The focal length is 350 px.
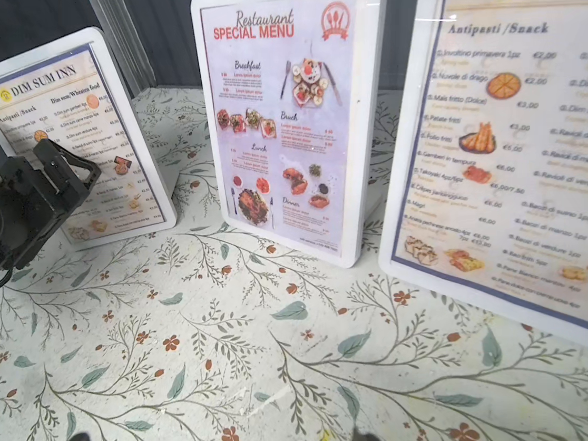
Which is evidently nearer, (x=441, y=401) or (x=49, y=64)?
(x=441, y=401)

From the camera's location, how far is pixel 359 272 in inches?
13.91

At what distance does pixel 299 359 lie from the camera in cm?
30.1

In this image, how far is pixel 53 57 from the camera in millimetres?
305

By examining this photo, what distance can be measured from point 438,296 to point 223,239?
0.744 ft

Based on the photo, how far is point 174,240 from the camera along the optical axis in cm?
42.4

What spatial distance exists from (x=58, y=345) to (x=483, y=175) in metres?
0.417

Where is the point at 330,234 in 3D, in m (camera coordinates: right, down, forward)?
(0.031, 0.013, 0.349)

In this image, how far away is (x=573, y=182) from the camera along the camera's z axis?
0.823 feet

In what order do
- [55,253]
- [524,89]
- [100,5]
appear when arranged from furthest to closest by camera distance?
1. [100,5]
2. [55,253]
3. [524,89]

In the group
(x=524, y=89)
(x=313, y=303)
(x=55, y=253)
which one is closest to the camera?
(x=524, y=89)

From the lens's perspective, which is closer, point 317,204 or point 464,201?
point 464,201

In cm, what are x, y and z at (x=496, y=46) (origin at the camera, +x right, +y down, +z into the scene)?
(11.3, -9.3, 24.1)

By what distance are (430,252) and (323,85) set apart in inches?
5.96

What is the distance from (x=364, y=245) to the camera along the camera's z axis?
375mm

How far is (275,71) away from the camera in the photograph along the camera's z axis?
0.303 m

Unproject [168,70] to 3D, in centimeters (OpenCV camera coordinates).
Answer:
(-28.3, -31.0, 77.8)

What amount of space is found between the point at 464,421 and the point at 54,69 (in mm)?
432

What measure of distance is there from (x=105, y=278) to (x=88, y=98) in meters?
0.194

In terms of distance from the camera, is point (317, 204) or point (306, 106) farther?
point (317, 204)

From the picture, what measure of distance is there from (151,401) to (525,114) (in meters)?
0.336

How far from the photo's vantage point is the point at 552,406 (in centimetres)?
26.2

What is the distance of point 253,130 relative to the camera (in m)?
0.343
